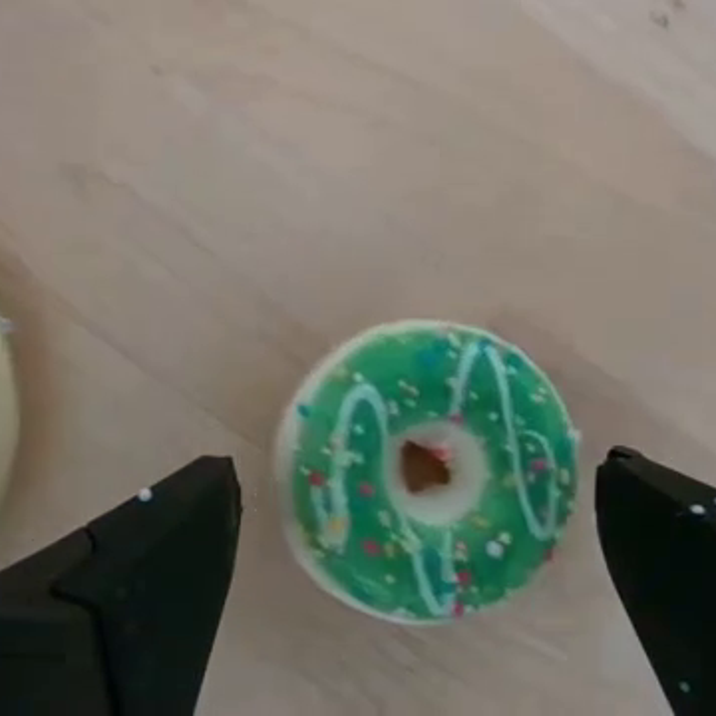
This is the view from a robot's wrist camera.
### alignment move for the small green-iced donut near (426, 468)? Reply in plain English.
0.0 centimetres right and 0.5 centimetres up to line up with the small green-iced donut near (426, 468).

